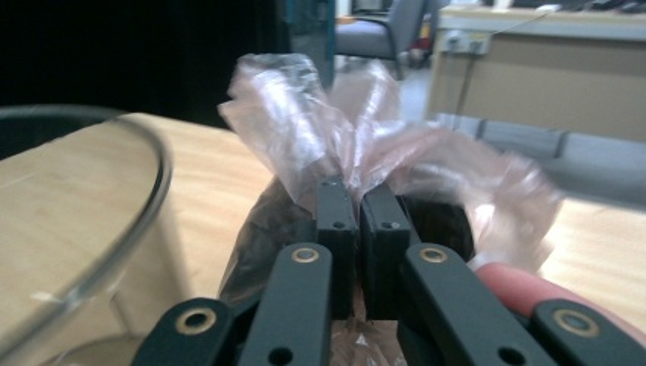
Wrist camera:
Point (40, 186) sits 386 millimetres from the camera.
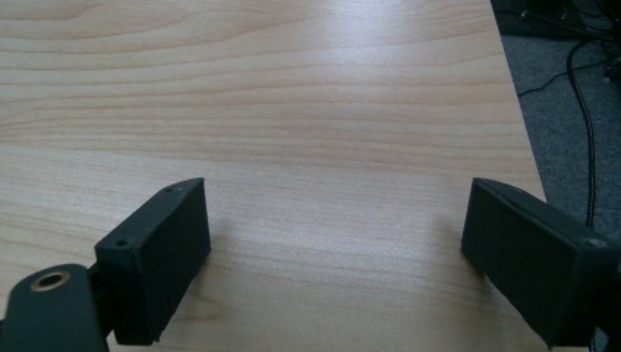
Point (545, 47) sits 1184 millimetres from the camera.
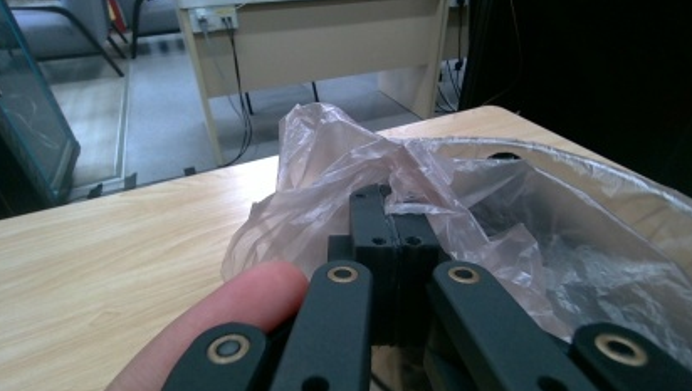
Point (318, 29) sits 1556 millimetres from the camera.
